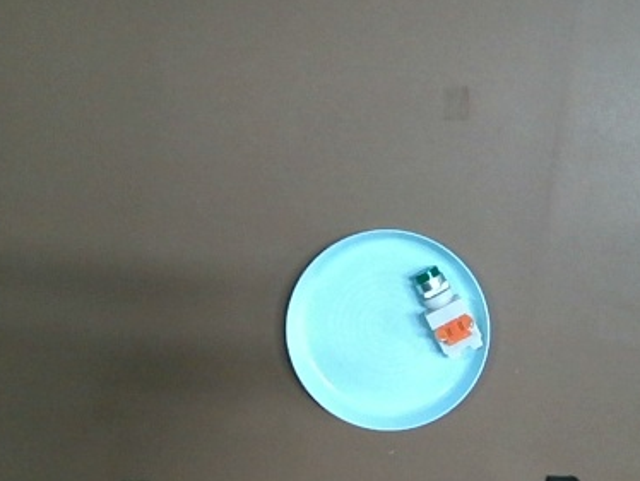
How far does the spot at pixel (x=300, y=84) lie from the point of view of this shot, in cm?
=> about 61 cm
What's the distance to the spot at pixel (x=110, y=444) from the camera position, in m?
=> about 0.66 m
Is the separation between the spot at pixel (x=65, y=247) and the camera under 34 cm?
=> no
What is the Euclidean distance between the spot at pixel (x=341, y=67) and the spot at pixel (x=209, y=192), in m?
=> about 0.17 m
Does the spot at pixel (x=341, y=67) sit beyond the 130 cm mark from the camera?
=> no
